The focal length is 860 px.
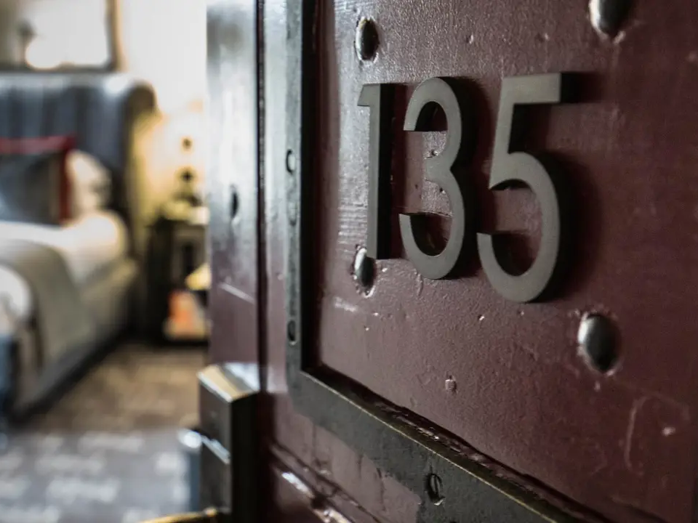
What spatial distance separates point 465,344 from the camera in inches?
21.3

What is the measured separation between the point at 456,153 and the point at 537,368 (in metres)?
0.14

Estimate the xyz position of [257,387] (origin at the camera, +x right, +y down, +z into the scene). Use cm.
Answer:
(-9, 12, 85)

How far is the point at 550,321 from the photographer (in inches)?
18.5

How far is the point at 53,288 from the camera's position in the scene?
10.5 feet

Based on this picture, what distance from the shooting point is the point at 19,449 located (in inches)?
117

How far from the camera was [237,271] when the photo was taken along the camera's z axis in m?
0.88

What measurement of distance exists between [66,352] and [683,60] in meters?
3.33

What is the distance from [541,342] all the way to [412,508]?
190 millimetres

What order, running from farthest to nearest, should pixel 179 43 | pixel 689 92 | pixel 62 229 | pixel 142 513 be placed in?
pixel 179 43 > pixel 62 229 > pixel 142 513 > pixel 689 92

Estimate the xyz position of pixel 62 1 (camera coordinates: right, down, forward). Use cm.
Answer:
(-148, -135, 445)

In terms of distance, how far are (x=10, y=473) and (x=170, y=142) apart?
7.28 feet

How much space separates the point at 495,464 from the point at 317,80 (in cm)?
33

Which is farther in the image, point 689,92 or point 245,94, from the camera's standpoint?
point 245,94

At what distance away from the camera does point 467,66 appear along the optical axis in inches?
20.3

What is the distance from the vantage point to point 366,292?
25.2 inches

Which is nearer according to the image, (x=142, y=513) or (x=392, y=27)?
(x=392, y=27)

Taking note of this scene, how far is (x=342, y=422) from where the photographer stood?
25.9 inches

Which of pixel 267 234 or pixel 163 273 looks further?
pixel 163 273

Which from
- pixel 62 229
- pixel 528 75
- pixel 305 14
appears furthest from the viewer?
pixel 62 229

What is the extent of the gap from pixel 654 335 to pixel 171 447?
2.77m

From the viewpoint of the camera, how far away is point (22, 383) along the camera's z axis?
3.05 meters

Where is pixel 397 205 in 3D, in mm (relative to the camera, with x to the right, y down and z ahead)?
(33, -39, 592)
